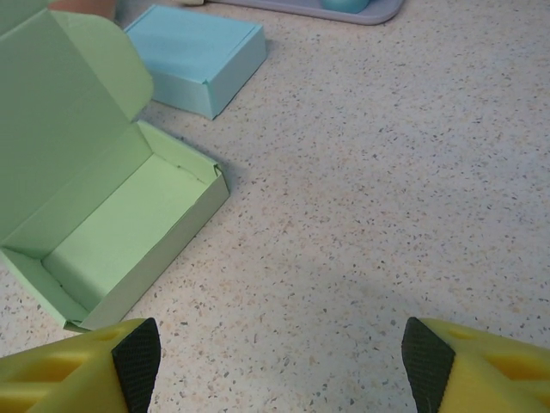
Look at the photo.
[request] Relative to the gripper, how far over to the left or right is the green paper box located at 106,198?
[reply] 161 mm left
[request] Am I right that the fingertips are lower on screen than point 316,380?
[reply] no
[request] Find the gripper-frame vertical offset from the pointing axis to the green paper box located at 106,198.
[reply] 56 mm down
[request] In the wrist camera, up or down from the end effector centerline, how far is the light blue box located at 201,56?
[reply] 62 mm up
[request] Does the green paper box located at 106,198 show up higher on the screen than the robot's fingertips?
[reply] yes
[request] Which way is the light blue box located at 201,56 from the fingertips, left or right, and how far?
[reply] 78 mm left
